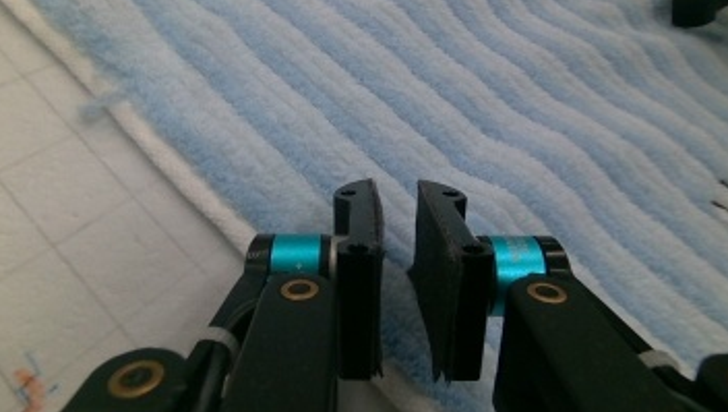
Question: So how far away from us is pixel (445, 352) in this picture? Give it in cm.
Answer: 8.1 centimeters

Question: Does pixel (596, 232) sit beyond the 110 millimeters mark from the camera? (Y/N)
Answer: Y

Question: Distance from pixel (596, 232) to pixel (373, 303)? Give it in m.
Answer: 0.093 meters

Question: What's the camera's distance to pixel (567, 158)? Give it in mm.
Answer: 147 millimeters

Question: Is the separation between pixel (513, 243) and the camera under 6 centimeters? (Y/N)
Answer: N

